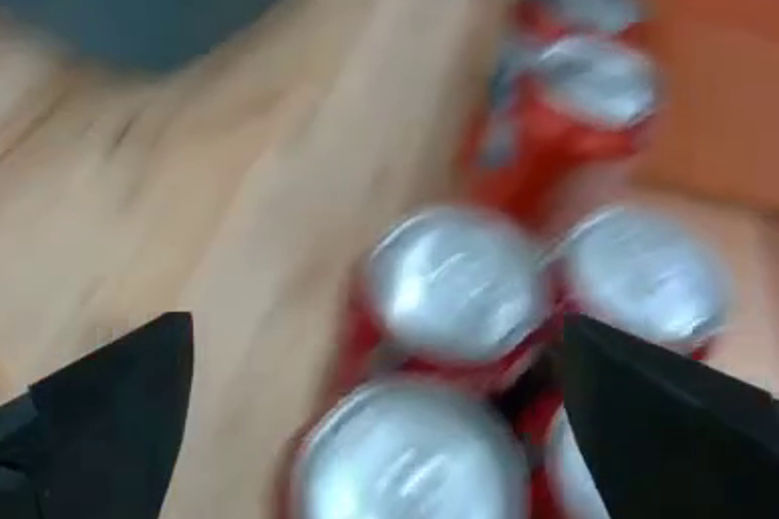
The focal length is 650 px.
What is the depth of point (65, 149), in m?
0.39
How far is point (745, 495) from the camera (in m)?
0.06
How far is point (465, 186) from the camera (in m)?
0.41
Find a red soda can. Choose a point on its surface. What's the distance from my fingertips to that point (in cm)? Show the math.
Where the fingertips would meet: at (372, 343), depth ≈ 11.0 cm
Red soda can: at (643, 280), depth ≈ 22.1 cm
Forward = object depth - fingertip depth = 22.1 - 11.0 = 11.1 cm
Right of the fingertips ≈ 10.3 cm
Down from the fingertips ≈ -0.2 cm
Distance = sqrt(forward^2 + right^2 + down^2) = sqrt(11.1^2 + 10.3^2 + (-0.2)^2) = 15.1 cm
